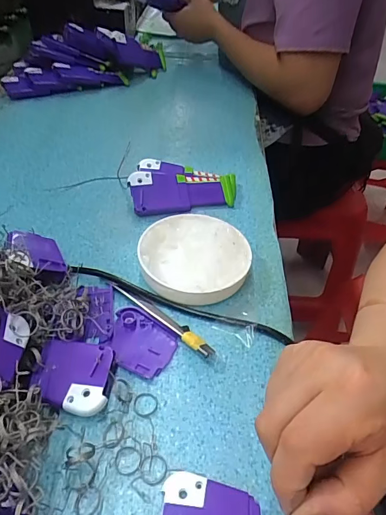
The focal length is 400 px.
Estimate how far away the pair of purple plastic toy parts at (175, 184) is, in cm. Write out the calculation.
Edges: (127, 186), (236, 178)
Actual span ≈ 13.1 cm
Span in pixels = √((236 - 127)² + (186 - 178)²) = 109 px
Depth = focal length · actual span / span in pixels = 400 · 13.1 / 109 = 48.1 cm
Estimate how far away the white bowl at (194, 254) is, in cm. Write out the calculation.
Edges: (138, 259), (252, 259)
Actual span ≈ 11.1 cm
Span in pixels = 252 - 138 = 114 px
Depth = focal length · actual span / span in pixels = 400 · 11.1 / 114 = 38.9 cm
